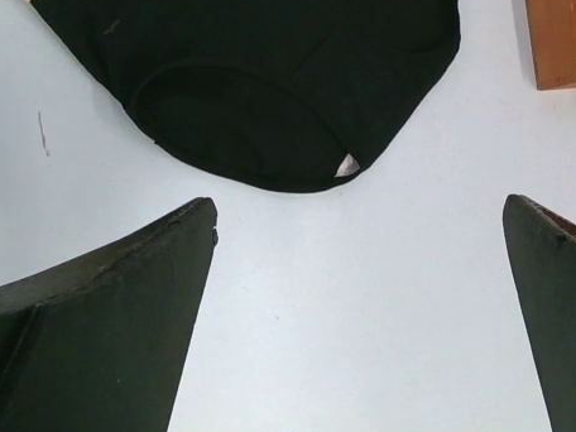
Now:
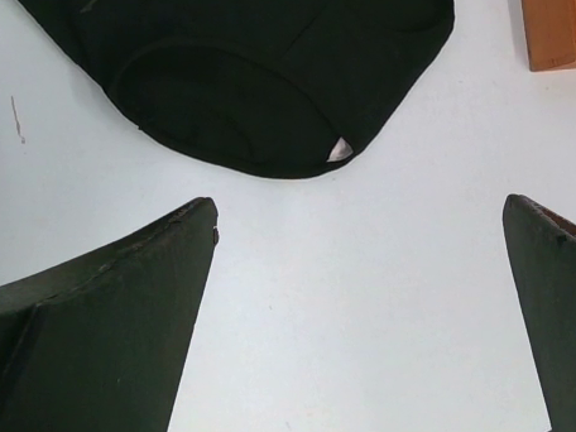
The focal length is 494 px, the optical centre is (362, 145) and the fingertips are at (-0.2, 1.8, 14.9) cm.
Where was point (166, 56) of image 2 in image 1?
[181, 75]
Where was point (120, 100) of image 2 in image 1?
[138, 116]
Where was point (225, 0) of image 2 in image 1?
[239, 22]
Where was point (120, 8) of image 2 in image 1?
[140, 30]
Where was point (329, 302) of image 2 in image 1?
[334, 313]
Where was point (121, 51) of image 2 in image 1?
[140, 70]
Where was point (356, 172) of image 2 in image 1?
[363, 187]
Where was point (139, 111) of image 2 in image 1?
[156, 127]
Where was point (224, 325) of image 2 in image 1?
[232, 334]
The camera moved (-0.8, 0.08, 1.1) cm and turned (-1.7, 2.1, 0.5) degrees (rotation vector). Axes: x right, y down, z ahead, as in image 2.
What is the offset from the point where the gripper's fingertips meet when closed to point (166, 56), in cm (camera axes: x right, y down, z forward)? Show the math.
Same point in image 1: (181, 75)
Lens distortion: small
Corrected for the turn = (181, 75) rotated by (1.7, -2.1, -0.5) degrees = (159, 61)
Disparity in x = 159 - 166 = -7 px, too small to triangulate
Estimated depth ≈ 28.1 cm
Right of the camera ≈ -11.3 cm
Down from the camera ≈ -5.1 cm
Offset = (right, down, depth) - fingertips = (-11.3, -5.1, 28.1) - (-0.2, 1.8, 14.9) = (-11.1, -6.9, 13.2) cm
Between the fingers? no
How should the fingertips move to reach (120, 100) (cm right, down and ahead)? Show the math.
Same point in image 1: (138, 116)
Lens distortion: small
Corrected for the turn = (138, 116) rotated by (1.7, -2.1, -0.5) degrees = (115, 103)
Disparity in x = 115 - 120 = -5 px, too small to triangulate
Estimated depth ≈ 27.0 cm
Right of the camera ≈ -13.4 cm
Down from the camera ≈ -2.5 cm
Offset = (right, down, depth) - fingertips = (-13.4, -2.5, 27.0) - (-0.2, 1.8, 14.9) = (-13.2, -4.3, 12.1) cm
Between the fingers? no
